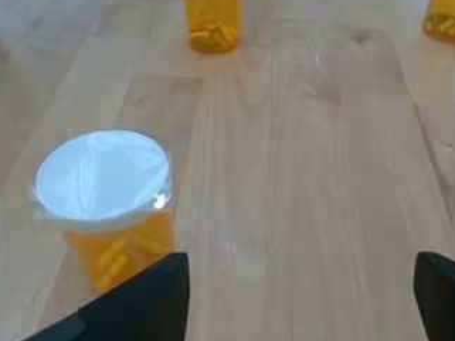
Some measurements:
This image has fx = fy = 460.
Q1. For a 7 centimetres opening, is the wide white cap near (104, 177) narrow enough? Yes or no?
A1. yes

Q2. What distance is the wide white cap near (104, 177) from the camera at? Write numbers in words.
A2. sixteen centimetres

